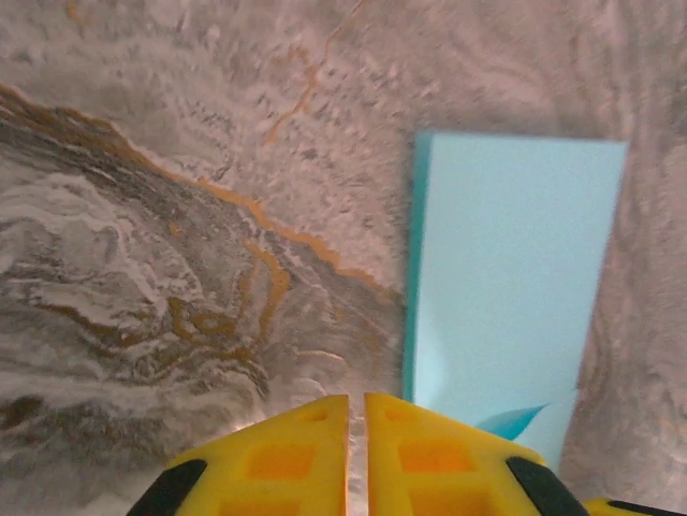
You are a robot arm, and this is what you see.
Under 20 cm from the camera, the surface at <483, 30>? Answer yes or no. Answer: Yes
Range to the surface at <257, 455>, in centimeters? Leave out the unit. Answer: 6.9
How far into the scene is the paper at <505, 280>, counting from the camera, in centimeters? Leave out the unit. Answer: 12.7
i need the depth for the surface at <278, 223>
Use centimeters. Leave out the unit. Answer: 8.9
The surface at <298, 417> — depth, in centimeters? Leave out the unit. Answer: 7.8
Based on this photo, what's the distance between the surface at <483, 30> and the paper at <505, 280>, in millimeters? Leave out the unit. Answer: 70
